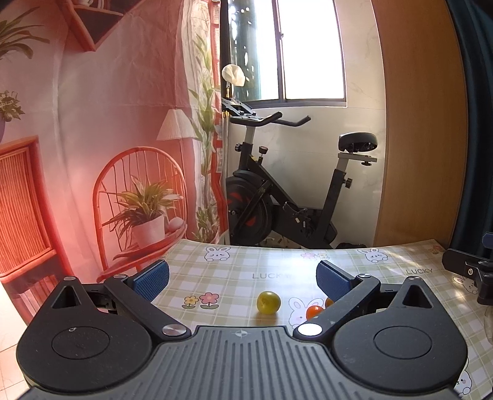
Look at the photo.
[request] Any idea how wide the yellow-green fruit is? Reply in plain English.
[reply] Somewhere near 45 mm.
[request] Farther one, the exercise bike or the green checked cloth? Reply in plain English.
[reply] The farther one is the exercise bike.
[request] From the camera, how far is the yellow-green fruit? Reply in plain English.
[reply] Maybe 393 mm.
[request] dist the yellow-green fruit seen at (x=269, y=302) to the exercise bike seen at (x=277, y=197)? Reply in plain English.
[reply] Estimated: 961 mm.
